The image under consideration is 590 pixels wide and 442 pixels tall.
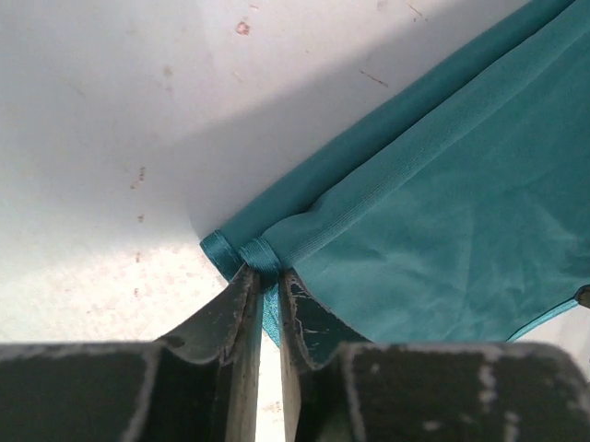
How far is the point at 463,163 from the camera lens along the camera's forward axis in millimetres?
200

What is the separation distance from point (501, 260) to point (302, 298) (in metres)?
0.201

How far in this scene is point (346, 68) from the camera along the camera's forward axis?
5.79 inches

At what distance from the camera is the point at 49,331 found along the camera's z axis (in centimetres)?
13.5

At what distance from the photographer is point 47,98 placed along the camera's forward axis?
0.348 feet

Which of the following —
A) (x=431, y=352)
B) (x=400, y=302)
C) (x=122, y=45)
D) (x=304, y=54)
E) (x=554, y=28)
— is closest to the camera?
(x=431, y=352)

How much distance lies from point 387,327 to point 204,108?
0.536 feet

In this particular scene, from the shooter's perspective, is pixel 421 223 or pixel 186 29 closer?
pixel 186 29

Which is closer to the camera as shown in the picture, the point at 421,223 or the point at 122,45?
the point at 122,45

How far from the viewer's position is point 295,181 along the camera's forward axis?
15.5 centimetres

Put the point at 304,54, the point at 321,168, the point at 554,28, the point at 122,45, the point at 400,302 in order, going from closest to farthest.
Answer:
the point at 122,45, the point at 304,54, the point at 321,168, the point at 554,28, the point at 400,302

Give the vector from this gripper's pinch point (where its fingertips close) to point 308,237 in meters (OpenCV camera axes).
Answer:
(0.016, -0.012, 0.012)

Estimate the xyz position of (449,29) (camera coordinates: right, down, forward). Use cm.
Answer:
(6.2, -7.7, 16.2)

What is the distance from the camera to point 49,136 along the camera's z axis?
0.361 feet

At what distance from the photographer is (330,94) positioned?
0.149m

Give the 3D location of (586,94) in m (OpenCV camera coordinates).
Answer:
(0.159, -0.069, 0.224)

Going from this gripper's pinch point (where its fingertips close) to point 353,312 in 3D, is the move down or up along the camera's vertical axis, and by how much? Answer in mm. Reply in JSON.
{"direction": "down", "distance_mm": 30}

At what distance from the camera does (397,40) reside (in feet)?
0.499

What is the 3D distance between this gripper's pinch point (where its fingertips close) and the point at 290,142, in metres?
0.049

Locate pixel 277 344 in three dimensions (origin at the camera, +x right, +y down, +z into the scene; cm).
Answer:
(-0.9, 5.8, 18.4)

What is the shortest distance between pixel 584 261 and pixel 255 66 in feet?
0.992

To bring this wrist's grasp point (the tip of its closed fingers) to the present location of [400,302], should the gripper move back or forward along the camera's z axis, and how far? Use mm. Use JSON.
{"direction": "forward", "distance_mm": 76}

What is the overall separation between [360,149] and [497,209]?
11.3cm

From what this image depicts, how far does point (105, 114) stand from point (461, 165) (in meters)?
0.162

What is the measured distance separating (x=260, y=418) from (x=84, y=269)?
0.441 feet

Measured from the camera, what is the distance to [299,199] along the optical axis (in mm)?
157
